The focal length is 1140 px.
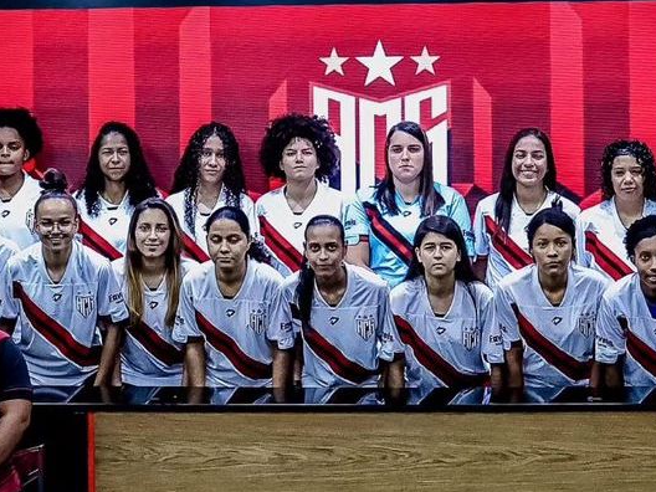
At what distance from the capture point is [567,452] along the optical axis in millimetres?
3899

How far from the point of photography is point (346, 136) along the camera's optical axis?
285 inches

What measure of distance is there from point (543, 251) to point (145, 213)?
6.79 feet

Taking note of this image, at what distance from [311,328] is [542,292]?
1.13 meters

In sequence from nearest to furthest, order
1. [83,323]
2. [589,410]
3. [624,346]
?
[589,410]
[624,346]
[83,323]

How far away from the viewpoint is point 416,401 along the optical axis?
4.02m

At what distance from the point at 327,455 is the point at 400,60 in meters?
3.74

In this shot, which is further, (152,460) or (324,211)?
(324,211)

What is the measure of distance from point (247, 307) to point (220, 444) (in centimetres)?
184

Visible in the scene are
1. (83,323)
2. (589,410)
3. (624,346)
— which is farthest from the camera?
(83,323)

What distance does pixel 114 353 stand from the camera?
6.03 meters

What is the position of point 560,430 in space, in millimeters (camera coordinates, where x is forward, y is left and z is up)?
(3894, -794, -627)

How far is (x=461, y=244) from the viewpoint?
17.3 ft

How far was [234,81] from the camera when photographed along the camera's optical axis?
7.30 metres

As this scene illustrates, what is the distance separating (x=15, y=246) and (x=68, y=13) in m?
1.71

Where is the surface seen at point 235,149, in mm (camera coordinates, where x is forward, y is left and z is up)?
(7167, 578, 605)

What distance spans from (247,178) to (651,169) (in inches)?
99.1

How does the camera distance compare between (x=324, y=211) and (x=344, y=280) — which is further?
(x=324, y=211)

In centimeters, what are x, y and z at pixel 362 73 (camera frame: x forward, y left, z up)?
(722, -22, 110)

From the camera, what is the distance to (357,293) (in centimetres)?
554

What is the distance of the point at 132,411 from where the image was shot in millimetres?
4080

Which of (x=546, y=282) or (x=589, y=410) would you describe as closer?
(x=589, y=410)

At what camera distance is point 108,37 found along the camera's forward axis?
24.2ft
